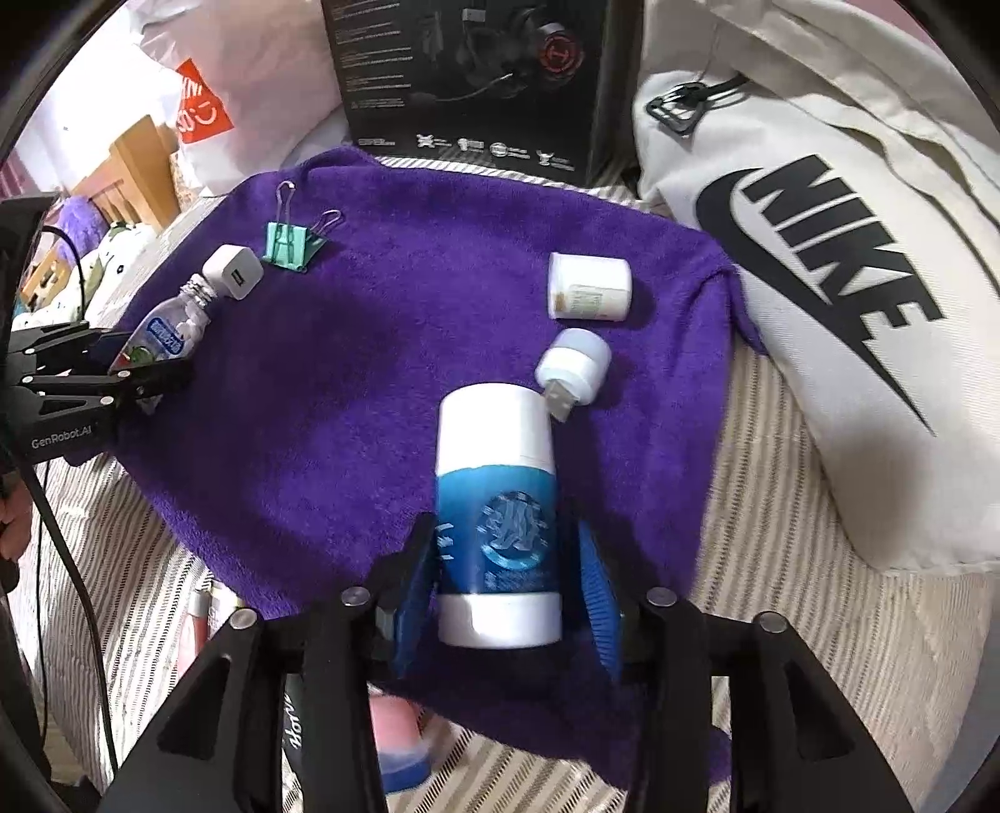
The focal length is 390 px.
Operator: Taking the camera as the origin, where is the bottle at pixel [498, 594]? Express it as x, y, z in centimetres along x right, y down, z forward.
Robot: (-0.2, 4.2, 9.0)
